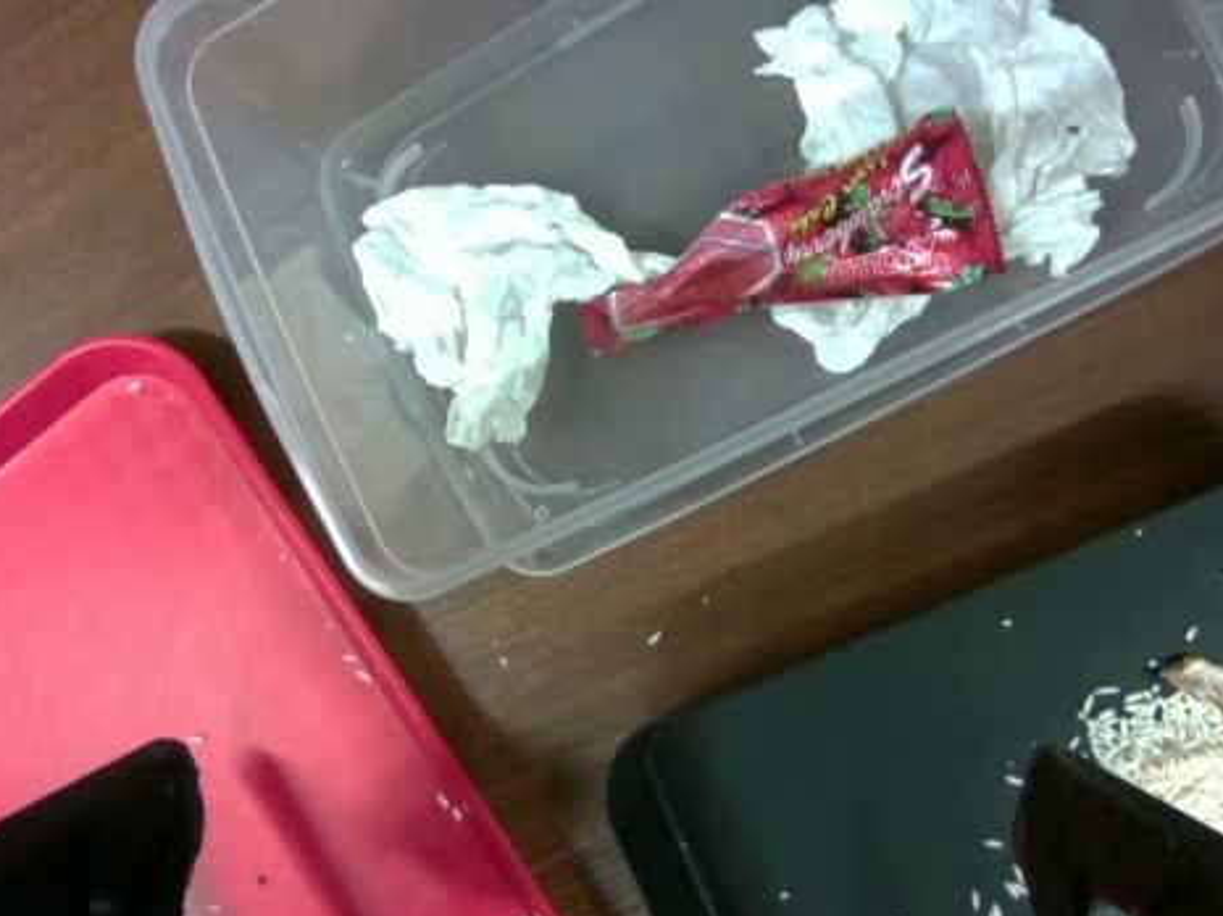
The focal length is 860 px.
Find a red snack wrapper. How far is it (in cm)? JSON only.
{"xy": [874, 225], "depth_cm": 27.0}
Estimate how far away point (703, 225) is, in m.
0.310
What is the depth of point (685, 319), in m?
0.286
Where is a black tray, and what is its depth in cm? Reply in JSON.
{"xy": [811, 798], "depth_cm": 29.9}
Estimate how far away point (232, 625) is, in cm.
33.5
